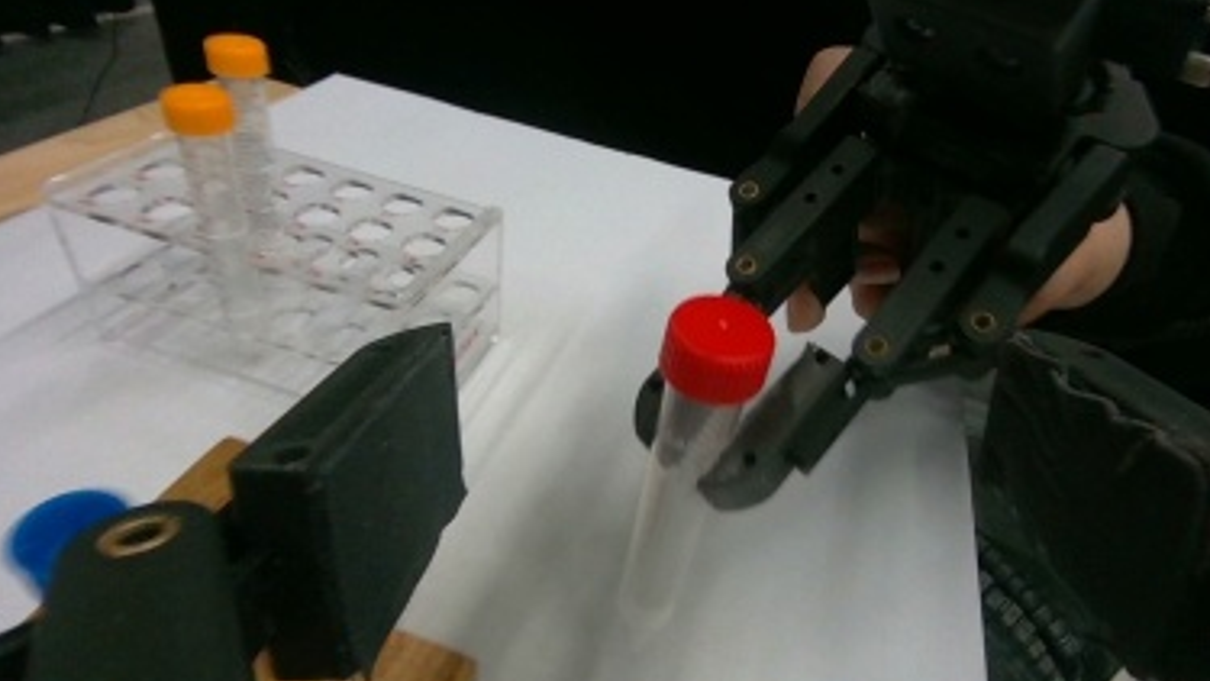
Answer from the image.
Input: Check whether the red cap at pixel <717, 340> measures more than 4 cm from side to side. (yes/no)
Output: no
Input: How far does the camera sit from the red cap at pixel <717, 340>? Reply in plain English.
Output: From the viewpoint of this photo, the red cap at pixel <717, 340> is 13.2 cm away.
